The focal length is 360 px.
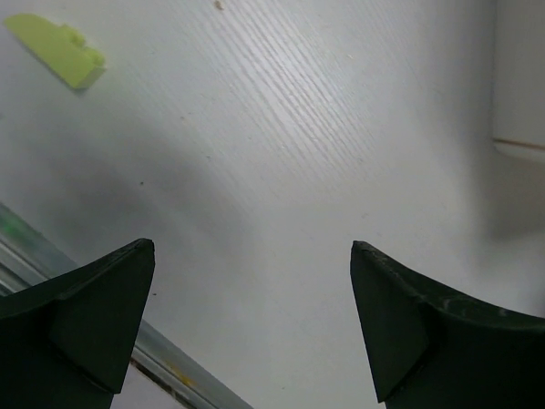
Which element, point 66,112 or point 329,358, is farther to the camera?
point 329,358

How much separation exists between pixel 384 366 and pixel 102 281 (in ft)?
0.287

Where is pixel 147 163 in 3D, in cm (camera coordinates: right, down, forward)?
(-9.2, -3.0, 26.1)

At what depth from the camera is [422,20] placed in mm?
274

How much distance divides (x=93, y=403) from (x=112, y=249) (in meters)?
0.194

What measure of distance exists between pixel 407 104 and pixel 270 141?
11.7 cm

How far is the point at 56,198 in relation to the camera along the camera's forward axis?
254 mm

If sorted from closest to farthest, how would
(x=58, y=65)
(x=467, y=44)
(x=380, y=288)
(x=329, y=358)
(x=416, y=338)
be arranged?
1. (x=416, y=338)
2. (x=380, y=288)
3. (x=58, y=65)
4. (x=467, y=44)
5. (x=329, y=358)

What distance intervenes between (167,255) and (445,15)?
28.7 cm

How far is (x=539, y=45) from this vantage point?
25.8cm

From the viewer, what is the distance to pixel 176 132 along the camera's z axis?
0.259 metres

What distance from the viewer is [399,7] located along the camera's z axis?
26.8 cm

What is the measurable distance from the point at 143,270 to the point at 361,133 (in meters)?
0.213

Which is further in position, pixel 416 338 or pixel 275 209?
pixel 275 209

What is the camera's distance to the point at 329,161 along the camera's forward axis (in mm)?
293

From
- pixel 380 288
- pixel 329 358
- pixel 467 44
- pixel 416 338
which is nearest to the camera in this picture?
pixel 416 338

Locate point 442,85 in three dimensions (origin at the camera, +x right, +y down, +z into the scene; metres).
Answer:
(0.139, -0.097, 0.294)

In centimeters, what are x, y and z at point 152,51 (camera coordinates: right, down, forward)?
(-8.1, -10.4, 24.0)

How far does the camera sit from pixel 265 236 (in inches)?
11.82

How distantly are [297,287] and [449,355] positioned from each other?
257 millimetres

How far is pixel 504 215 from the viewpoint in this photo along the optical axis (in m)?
0.349

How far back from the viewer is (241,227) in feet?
0.961
